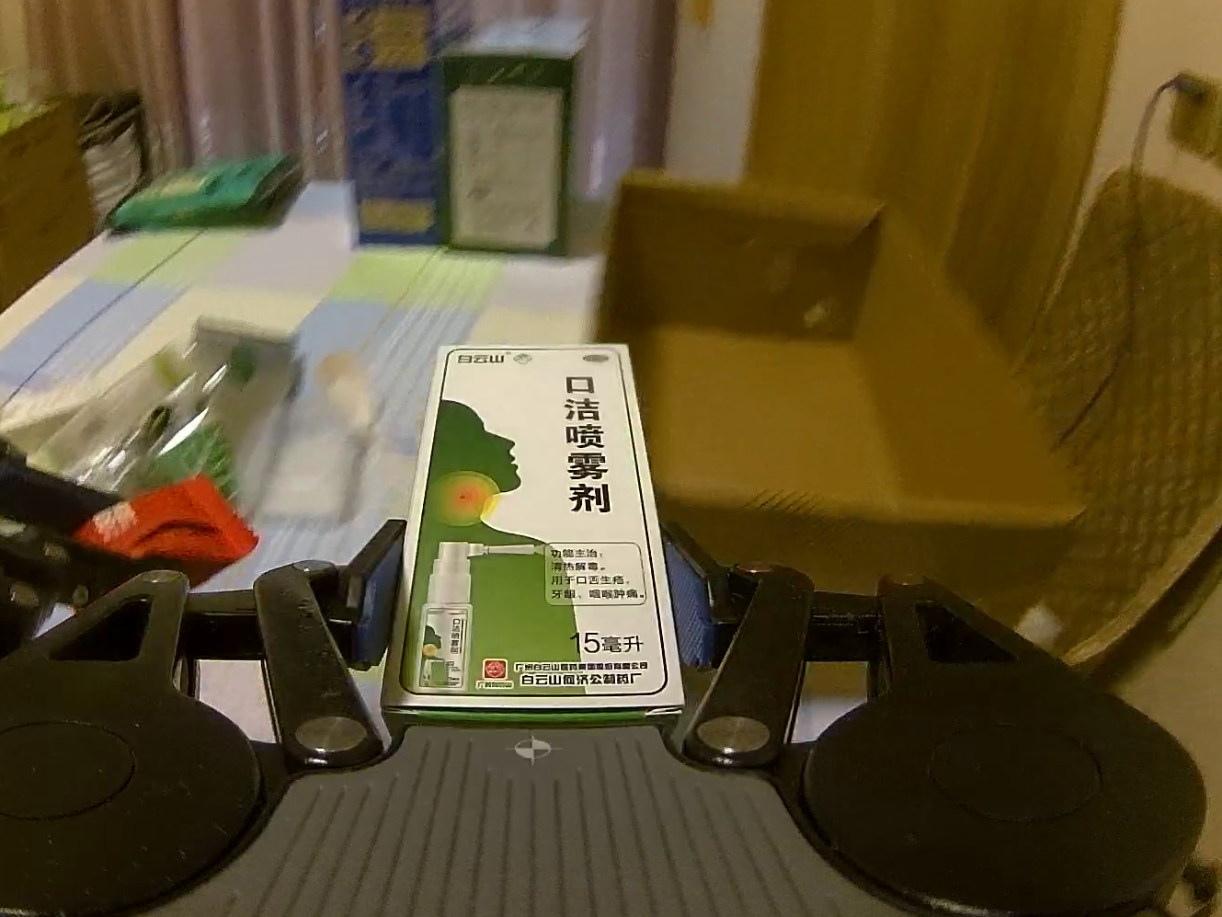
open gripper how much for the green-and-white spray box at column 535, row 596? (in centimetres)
4.9
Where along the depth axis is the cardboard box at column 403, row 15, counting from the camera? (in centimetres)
54.3
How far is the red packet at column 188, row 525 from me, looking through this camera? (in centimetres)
17.1
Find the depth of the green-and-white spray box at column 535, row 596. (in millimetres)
120
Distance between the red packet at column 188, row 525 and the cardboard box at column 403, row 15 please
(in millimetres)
515
